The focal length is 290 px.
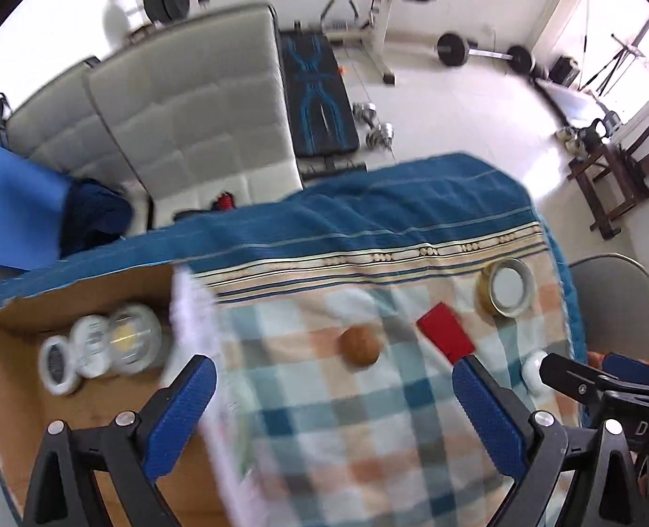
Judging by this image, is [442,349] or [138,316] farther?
[442,349]

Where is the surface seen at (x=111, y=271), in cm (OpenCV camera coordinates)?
(-26.3, 0.7, 28.7)

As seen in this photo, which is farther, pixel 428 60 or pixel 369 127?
pixel 428 60

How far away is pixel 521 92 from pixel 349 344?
243.5 centimetres

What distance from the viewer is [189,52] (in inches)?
15.03

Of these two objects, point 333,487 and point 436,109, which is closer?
point 333,487

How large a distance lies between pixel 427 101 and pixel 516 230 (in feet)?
4.849

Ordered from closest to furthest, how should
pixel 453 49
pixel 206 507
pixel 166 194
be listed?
1. pixel 206 507
2. pixel 166 194
3. pixel 453 49

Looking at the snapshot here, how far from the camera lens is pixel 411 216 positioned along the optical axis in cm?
29.5

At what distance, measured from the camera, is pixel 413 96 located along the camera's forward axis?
140.7 centimetres

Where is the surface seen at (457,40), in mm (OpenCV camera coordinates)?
(863, -1496, 1338)

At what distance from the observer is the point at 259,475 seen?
230mm

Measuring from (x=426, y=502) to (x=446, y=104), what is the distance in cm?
179.1

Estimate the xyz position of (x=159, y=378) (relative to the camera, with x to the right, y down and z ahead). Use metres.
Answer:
(-0.174, 0.119, 0.251)

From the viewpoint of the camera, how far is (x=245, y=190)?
684mm

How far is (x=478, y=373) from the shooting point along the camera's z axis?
0.088 m

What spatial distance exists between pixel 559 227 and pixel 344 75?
149.2cm

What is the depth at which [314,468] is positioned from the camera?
23.5 cm

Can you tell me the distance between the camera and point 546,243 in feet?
0.898

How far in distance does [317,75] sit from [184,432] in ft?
4.807

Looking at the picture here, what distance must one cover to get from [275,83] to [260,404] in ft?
1.826

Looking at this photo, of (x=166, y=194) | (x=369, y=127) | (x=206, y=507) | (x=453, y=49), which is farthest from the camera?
(x=453, y=49)

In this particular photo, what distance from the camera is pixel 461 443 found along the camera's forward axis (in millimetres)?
242
